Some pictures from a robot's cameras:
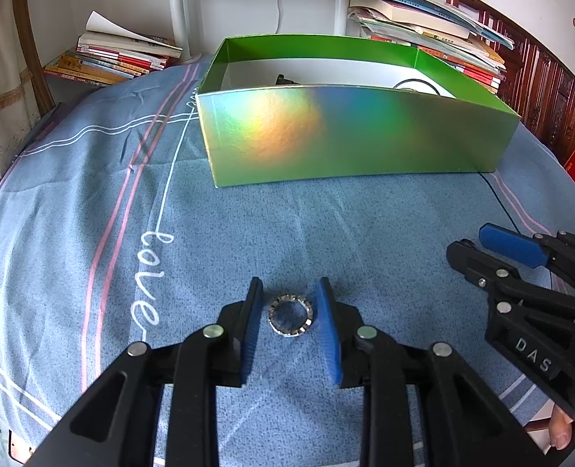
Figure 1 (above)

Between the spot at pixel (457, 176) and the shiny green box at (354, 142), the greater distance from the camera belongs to the spot at pixel (457, 176).
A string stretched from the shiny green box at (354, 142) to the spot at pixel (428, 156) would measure 7.1 cm.
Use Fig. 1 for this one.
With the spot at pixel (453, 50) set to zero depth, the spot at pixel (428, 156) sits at -10.6 cm.
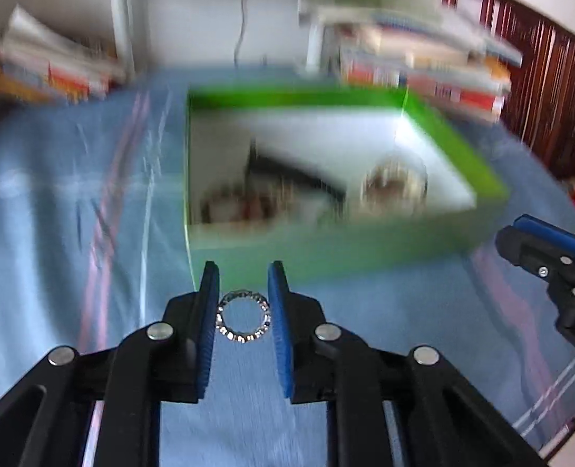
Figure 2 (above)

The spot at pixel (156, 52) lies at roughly 52.3 cm from the camera.
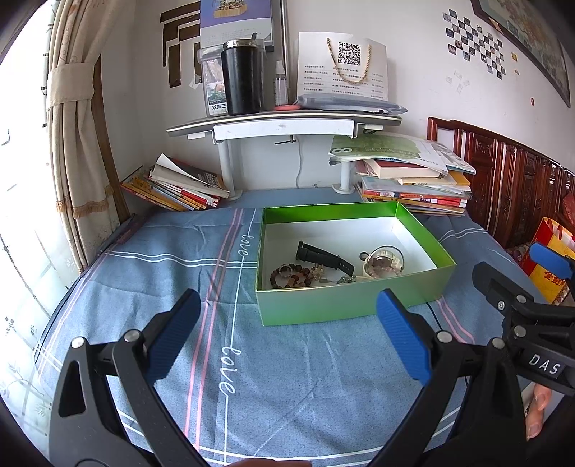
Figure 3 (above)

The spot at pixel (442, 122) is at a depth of 57.6 cm.
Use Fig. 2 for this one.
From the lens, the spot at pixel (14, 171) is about 29.1 cm away.
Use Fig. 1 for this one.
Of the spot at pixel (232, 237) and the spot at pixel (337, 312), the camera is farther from the spot at pixel (232, 237).
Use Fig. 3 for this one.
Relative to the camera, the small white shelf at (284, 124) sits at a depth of 34.9 cm.
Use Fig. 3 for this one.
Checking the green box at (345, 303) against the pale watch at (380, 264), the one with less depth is the green box.
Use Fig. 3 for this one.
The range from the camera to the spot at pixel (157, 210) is 59.1 cm.
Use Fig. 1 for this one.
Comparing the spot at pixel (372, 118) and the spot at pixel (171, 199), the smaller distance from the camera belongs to the spot at pixel (372, 118).
